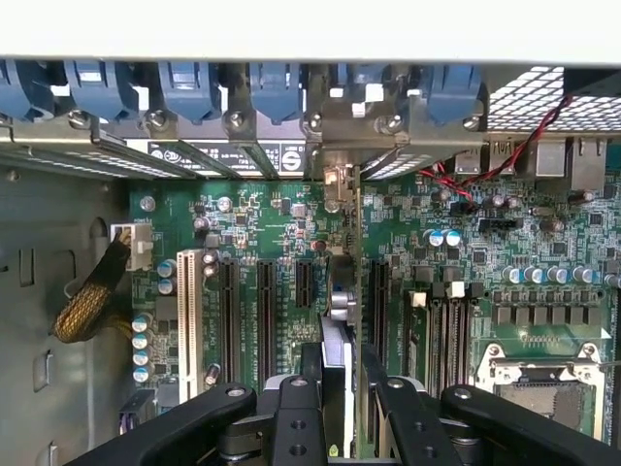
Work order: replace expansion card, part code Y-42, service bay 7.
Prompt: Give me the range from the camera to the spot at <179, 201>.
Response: It's about 207 millimetres away.

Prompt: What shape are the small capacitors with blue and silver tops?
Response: They are cylindrical.

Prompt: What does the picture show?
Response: A black gripper reaches over a green circuit board inside an open metal computer case, with blue plastic clips along the top.

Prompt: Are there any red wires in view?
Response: Yes, thin red wires run near the upper right.

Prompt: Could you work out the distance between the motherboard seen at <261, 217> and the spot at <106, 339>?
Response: Around 101 millimetres, point to point.

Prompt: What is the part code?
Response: The part code is Y-42.

